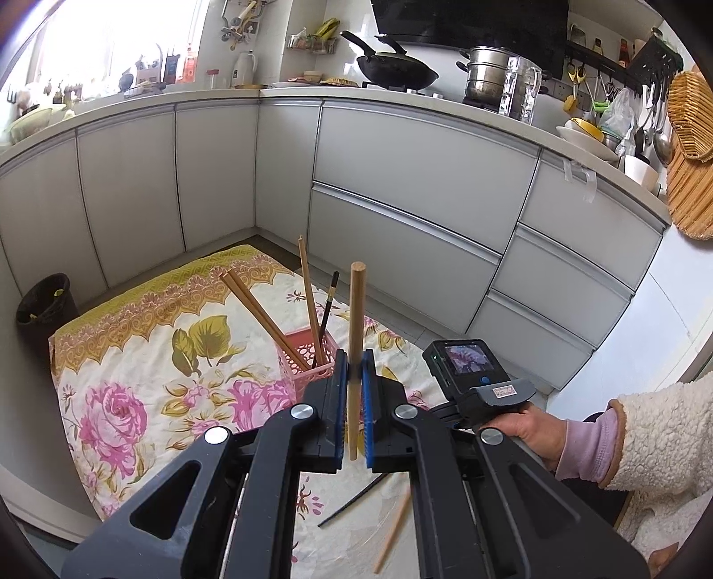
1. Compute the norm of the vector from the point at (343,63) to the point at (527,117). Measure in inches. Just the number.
45.2
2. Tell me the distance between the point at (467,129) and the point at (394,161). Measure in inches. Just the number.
9.9
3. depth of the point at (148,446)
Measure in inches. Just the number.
10.3
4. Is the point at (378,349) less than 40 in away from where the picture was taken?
Yes
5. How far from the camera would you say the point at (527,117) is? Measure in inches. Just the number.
22.2
